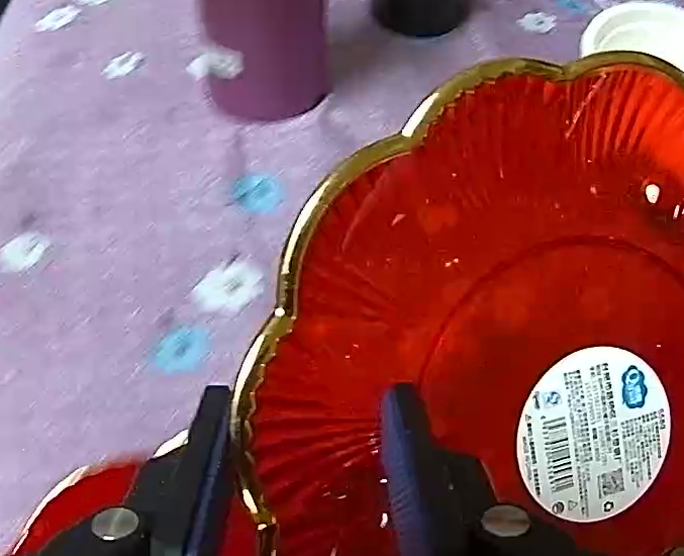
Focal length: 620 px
- sensor-to-spot at pixel (201, 506) distance (metres): 0.085
- viewer distance to the spot at pixel (565, 124) (metres): 0.144
- the spot at pixel (429, 330) distance to camera (metres): 0.145
- est. distance the spot at pixel (642, 131) to the spot at pixel (429, 330) (metres): 0.076
